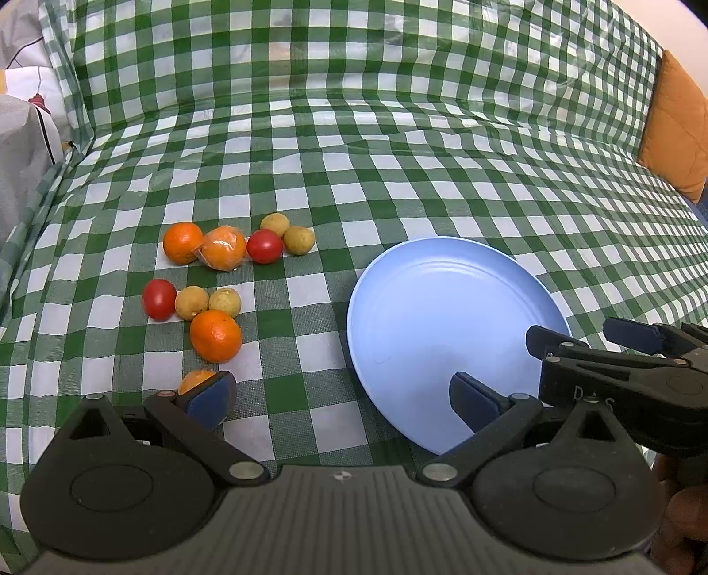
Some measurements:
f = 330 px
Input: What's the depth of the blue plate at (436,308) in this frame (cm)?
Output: Its depth is about 27.1 centimeters.
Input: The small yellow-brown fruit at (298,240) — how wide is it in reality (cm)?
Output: 2.7 centimeters
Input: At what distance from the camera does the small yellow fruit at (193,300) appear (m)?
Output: 0.231 meters or so.
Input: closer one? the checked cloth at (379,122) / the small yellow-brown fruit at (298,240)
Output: It's the small yellow-brown fruit.
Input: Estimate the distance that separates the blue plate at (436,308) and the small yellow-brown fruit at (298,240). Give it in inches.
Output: Approximately 5.2 inches.
